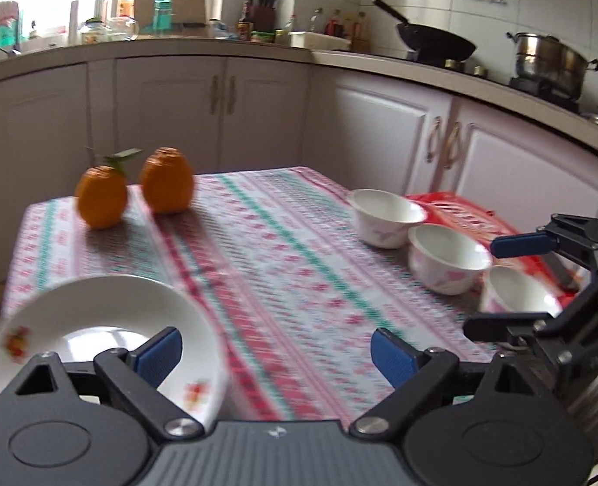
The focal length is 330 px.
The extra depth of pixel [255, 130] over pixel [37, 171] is 45.2 centimetres.
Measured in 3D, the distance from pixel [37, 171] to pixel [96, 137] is 22.6 centimetres.
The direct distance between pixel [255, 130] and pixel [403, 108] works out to 57.3 centimetres.
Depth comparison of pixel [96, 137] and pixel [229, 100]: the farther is pixel [229, 100].
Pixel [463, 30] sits 105.4 centimetres from the camera.
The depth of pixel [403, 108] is 92.4 centimetres.
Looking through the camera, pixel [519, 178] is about 70.2 centimetres away.
